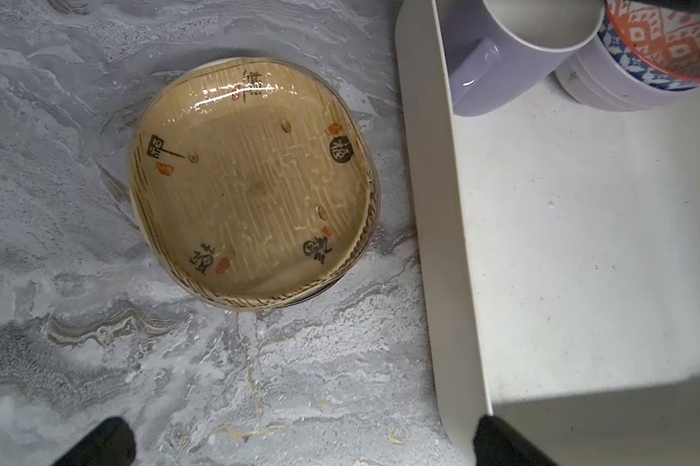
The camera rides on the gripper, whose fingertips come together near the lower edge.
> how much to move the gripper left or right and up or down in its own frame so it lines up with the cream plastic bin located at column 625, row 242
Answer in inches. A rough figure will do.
right by 10 inches, then down by 2 inches
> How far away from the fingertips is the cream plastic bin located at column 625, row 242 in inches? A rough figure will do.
13 inches
